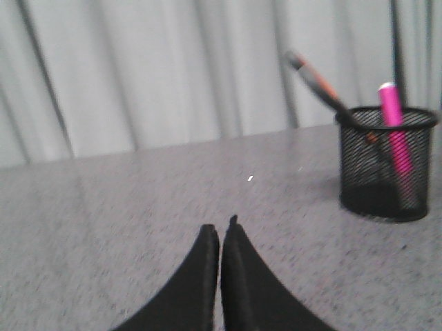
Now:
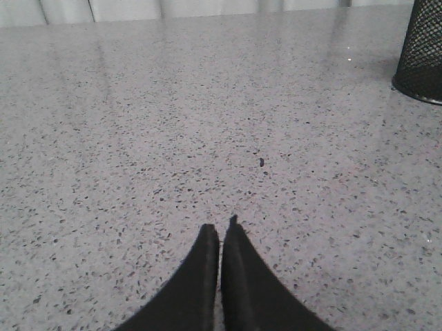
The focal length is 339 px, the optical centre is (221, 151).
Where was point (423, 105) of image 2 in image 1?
[368, 223]
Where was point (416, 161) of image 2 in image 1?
[367, 281]
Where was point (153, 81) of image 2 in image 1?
[130, 215]
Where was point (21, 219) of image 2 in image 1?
out of view
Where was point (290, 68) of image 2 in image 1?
[252, 193]
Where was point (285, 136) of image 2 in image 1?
hidden
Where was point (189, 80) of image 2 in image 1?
[163, 212]
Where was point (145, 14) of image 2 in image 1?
[120, 148]
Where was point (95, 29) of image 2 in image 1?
[74, 166]
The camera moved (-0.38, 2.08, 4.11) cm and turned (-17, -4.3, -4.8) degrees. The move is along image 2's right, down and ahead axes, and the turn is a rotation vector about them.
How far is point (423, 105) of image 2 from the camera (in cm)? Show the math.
In image 1: (368, 223)
Lens distortion: small
Without the rotation = (368, 223) rotated by (17, 4.3, 4.8) degrees = (393, 135)
Parallax in x = 393 - 423 = -30 px
Pixels from centre = 393 - 221 = 172 px
Depth = (focal length * move right - pixels from centre * move ahead) / parallax = (339 * (-0.38) - 172 * 4.11) / (-30) = (-128.82 - 706.92) / (-30) = -835.74 / (-30) = 27.9 cm
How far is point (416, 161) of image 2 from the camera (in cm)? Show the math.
In image 1: (367, 281)
Lens distortion: small
Without the rotation = (367, 281) rotated by (17, 4.3, 4.8) degrees = (380, 189)
Parallax in x = 380 - 416 = -36 px
Pixels from centre = 380 - 221 = 159 px
Depth = (focal length * move right - pixels from centre * move ahead) / parallax = (339 * (-0.38) - 159 * 4.11) / (-36) = (-128.82 - 653.49) / (-36) = -782.31 / (-36) = 21.7 cm
